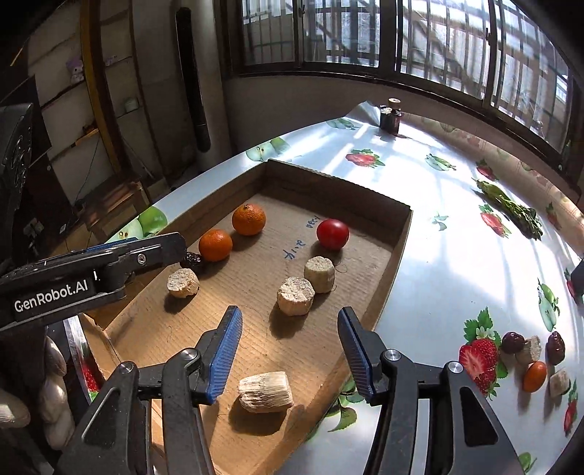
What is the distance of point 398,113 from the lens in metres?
0.463

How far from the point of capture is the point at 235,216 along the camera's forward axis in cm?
22.8

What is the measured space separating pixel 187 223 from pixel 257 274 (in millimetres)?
100

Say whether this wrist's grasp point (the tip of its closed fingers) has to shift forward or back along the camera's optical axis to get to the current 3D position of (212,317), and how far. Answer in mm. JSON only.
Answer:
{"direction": "forward", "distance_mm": 47}

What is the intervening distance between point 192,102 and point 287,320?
184.8 centimetres

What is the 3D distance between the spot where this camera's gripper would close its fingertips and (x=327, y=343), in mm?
54

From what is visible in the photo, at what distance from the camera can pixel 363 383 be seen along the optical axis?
0.233ft

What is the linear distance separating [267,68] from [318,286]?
188.8 centimetres

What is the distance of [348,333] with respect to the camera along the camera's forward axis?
98mm

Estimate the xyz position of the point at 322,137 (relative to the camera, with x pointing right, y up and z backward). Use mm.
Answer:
(74, 246, -433)

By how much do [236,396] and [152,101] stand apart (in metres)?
1.987

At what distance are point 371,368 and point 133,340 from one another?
199 mm

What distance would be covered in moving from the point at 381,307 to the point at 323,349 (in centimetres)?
5.4

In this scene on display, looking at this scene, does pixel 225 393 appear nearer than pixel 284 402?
No

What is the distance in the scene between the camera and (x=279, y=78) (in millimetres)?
1226

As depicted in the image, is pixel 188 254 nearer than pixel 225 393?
No

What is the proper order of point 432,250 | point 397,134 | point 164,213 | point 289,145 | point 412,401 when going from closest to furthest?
point 412,401
point 432,250
point 164,213
point 289,145
point 397,134

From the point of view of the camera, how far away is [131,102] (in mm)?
1120

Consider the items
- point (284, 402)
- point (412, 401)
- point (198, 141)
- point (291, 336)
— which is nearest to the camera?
point (412, 401)

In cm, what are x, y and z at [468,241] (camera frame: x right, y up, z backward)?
(23.9, 1.4, -22.6)

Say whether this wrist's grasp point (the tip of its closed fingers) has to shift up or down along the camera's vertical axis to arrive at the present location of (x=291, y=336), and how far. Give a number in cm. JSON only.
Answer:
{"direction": "down", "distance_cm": 2.9}

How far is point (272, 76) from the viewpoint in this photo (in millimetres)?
1241

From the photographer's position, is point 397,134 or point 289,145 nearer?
point 289,145

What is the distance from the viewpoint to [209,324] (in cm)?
17.2

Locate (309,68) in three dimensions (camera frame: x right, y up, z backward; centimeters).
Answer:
(14.8, 127.6, -116.3)

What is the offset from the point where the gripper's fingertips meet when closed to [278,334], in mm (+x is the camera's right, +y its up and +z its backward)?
(-9, -28, -37)

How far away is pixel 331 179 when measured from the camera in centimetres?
25.2
